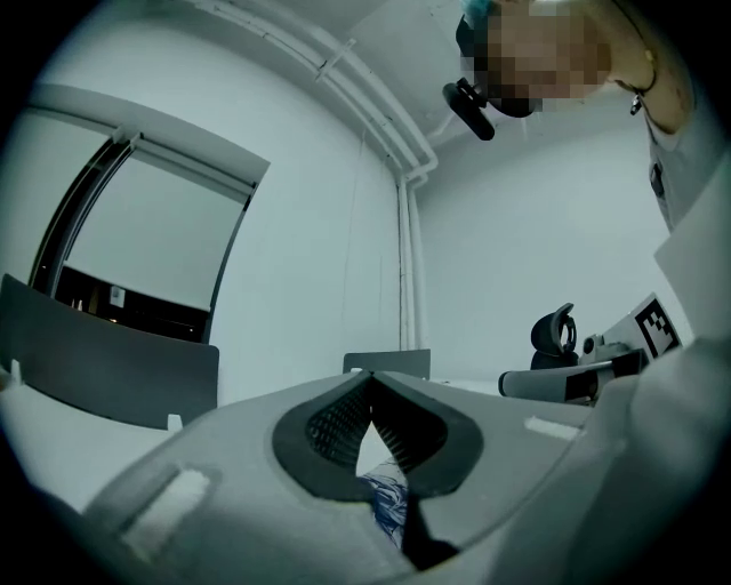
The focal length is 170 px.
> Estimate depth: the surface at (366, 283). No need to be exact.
100 cm.
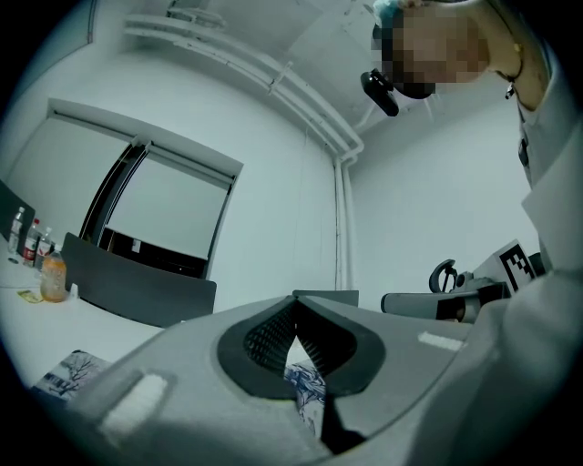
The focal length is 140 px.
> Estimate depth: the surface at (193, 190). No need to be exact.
80 cm.
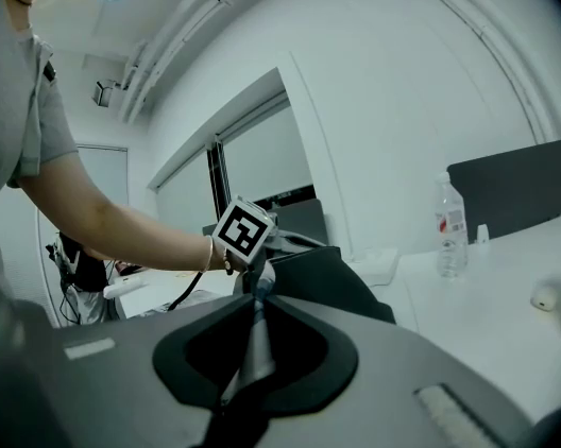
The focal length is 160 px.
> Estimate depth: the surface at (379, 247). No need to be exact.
58 cm.
